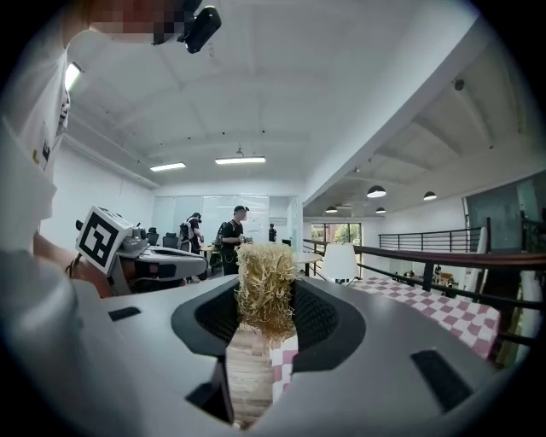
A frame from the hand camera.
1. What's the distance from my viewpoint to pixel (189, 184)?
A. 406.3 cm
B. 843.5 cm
A.
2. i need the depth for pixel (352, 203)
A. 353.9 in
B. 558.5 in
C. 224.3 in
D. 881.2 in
C.
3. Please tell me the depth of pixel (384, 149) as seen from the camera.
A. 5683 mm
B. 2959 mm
B.
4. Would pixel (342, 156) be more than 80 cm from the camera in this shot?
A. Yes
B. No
A.
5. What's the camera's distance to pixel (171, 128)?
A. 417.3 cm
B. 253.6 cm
B.
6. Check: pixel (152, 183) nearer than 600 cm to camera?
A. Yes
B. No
A.
